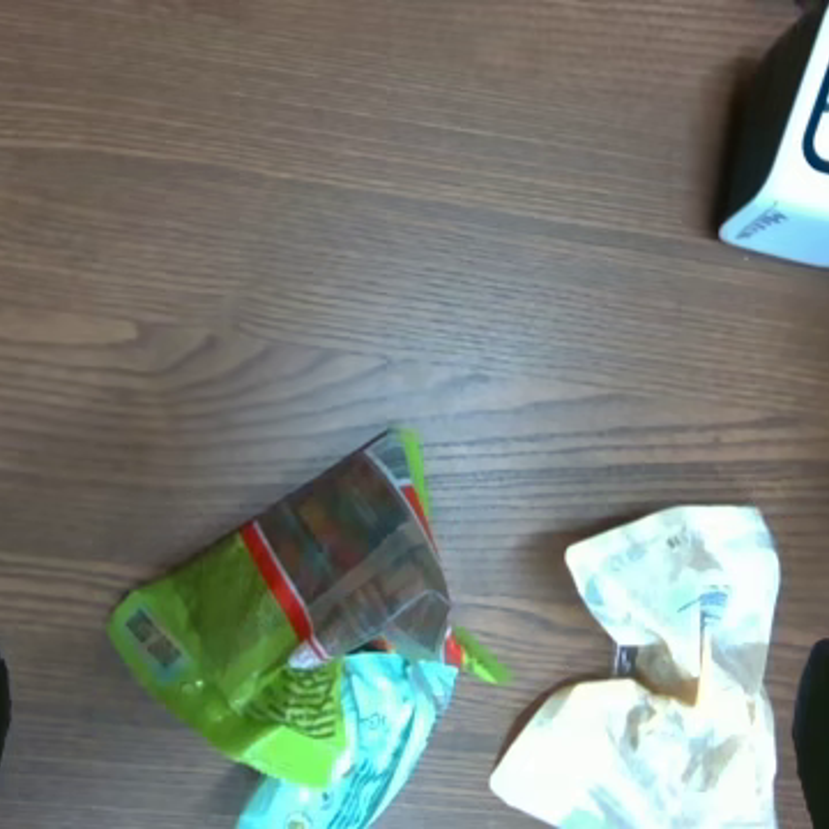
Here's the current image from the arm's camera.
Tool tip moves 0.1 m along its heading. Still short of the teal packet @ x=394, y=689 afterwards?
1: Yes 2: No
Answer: 1
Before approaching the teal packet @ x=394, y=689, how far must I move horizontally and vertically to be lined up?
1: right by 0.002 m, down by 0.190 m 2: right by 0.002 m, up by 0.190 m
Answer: 1
